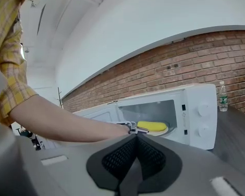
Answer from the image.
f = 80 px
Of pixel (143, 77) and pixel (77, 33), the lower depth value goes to pixel (143, 77).
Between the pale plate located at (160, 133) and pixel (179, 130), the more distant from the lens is the pale plate located at (160, 133).
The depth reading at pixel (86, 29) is 1182mm.
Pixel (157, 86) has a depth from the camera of 721mm.
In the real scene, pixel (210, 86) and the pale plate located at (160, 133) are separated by 290mm, point to point.
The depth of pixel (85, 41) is 1212mm.
